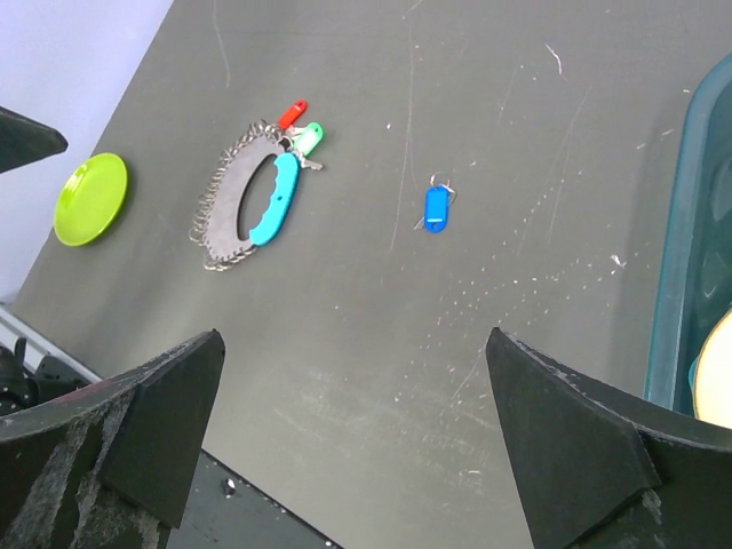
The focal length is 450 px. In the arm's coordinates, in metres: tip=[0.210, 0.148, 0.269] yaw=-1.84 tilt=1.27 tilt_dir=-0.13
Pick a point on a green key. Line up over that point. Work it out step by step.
Green key: pixel (309, 135)
Where the gripper would land: (483, 406)
Gap right in the image ≈ -0.168 m
Gap up in the image ≈ 0.308 m
Image right, in the arm's axes = (cos(yaw), sin(yaw)) = (cos(-1.84), sin(-1.84)) = (-0.266, -0.964)
Image up, in the arm's axes = (-sin(yaw), cos(yaw)) = (0.964, -0.266)
Move = gap right × image right + gap up × image up = -0.168 × (-0.266, -0.964) + 0.308 × (0.964, -0.266) = (0.342, 0.080) m
Target = tip + move = (0.210, 0.148) + (0.342, 0.080) = (0.552, 0.228) m
Distance to move = √(0.342² + 0.080²) = 0.351 m
Lined up before moving (within 0.02 m)? 0.351 ≥ 0.02, so no
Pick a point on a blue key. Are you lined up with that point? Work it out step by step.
Blue key: pixel (436, 207)
Where the gripper would land: (483, 406)
Gap right in the image ≈ -0.027 m
Gap up in the image ≈ 0.189 m
Image right, in the arm's axes = (cos(yaw), sin(yaw)) = (cos(-1.84), sin(-1.84)) = (-0.266, -0.964)
Image up, in the arm's axes = (-sin(yaw), cos(yaw)) = (0.964, -0.266)
Move = gap right × image right + gap up × image up = -0.027 × (-0.266, -0.964) + 0.189 × (0.964, -0.266) = (0.189, -0.024) m
Target = tip + move = (0.210, 0.148) + (0.189, -0.024) = (0.399, 0.124) m
Distance to move = √(0.189² + (-0.024)²) = 0.191 m
Lined up (within 0.02 m)? 0.191 ≥ 0.02, so no
